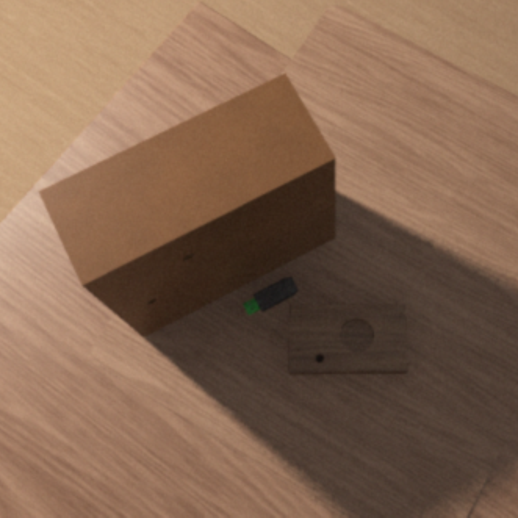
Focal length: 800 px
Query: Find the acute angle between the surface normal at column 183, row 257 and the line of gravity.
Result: 90 degrees
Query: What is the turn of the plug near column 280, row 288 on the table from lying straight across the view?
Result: 27 degrees
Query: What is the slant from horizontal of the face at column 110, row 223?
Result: 0 degrees
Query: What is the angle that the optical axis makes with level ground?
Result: 73 degrees
